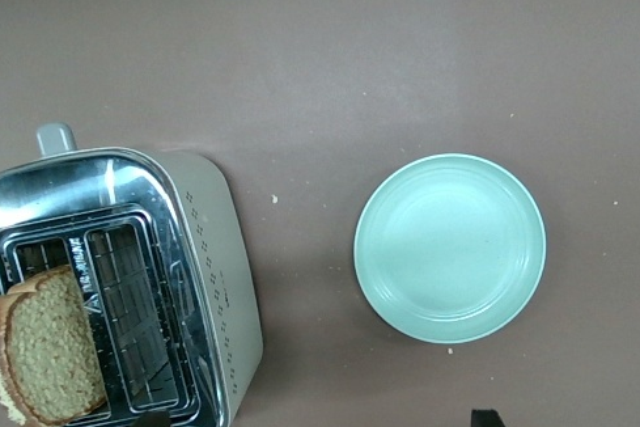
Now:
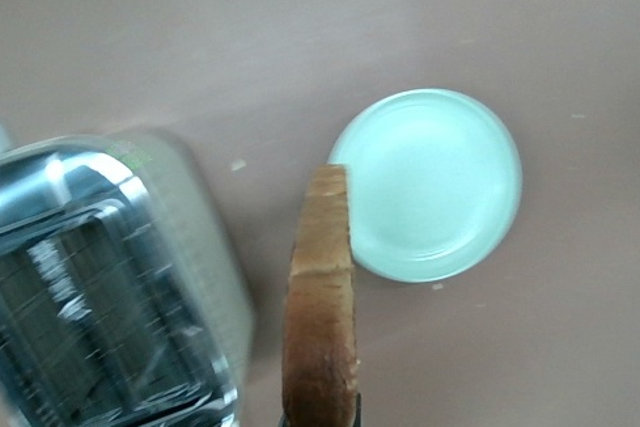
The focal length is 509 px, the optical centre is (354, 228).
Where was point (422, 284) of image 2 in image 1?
[435, 346]
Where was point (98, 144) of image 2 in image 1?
[149, 157]
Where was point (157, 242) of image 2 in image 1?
[179, 256]
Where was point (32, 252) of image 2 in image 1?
[67, 244]
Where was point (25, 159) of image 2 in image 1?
[83, 159]
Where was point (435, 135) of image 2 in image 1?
[468, 200]
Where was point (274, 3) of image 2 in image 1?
[334, 56]
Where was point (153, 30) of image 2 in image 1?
[221, 66]
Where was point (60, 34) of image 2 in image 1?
[139, 58]
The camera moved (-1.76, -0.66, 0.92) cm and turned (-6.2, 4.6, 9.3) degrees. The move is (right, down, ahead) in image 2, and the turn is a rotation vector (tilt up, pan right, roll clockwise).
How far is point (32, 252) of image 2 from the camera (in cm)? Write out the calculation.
Same point in image 1: (67, 244)
Lens distortion: small
With the camera's turn undone = (67, 244) rotated by (6.2, -4.6, -9.3) degrees = (14, 240)
Shift in x = 14 − 32 = -18 px
Pixels from centre = 14 − 354 = -340 px
Depth = (focal length × move right − pixels from centre × move ahead) ÷ shift = (509 × (-1.76) − (-340) × 0.92) ÷ (-18) = (-895.84 − (-312.8)) ÷ (-18) = -583.04 ÷ (-18) = 32.4 cm
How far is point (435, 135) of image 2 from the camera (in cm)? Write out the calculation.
Same point in image 1: (468, 200)
Lens distortion: small
With the camera's turn undone = (468, 200) rotated by (6.2, -4.6, -9.3) degrees = (417, 130)
Shift in x = 417 − 435 = -18 px
Pixels from centre = 417 − 354 = 63 px
Depth = (focal length × move right − pixels from centre × move ahead) ÷ shift = (509 × (-1.76) − 63 × 0.92) ÷ (-18) = (-895.84 − 57.96) ÷ (-18) = -953.8 ÷ (-18) = 53.0 cm
